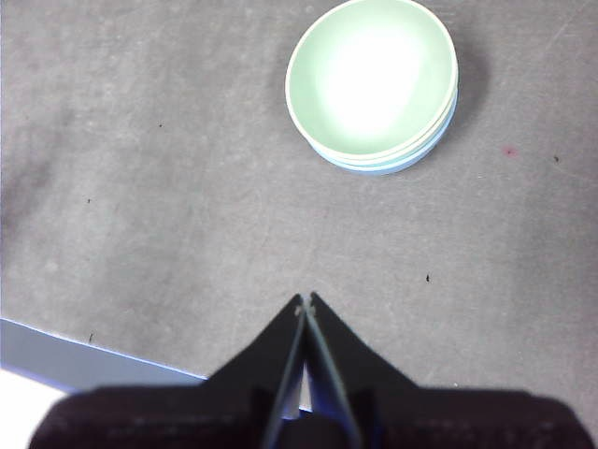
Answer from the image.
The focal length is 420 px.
Please determine how far apart pixel column 234, row 320 and pixel column 428, row 286 are.
a) 31.5 centimeters
b) 18.6 centimeters
b)
Estimate the true distance between pixel column 399, row 280 and pixel column 20, row 115.
a) 55.2 centimeters
b) 91.6 centimeters
a)
Give me the range from the camera to pixel column 20, row 115.
a) 57.7 centimeters
b) 34.6 centimeters
c) 20.7 centimeters
d) 96.3 centimeters
a)
What's the spatial distance between pixel column 237, row 92 and pixel column 43, row 52?
a) 67.3 centimeters
b) 136.8 centimeters
c) 33.2 centimeters
d) 277.7 centimeters
c)
Which of pixel column 234, row 320 or pixel column 237, row 92 is the shorter distance from the camera?
a) pixel column 237, row 92
b) pixel column 234, row 320
b)
For this image, is the camera closer to pixel column 43, row 52 or not, when compared with pixel column 167, row 336?
a) No
b) Yes
a)
Please verify whether the lens is less than 20 centimeters from pixel column 399, row 280.
a) No
b) Yes
a)
Can you tell if pixel column 428, row 286 is more than 80 centimeters away from the camera?
a) Yes
b) No
b)
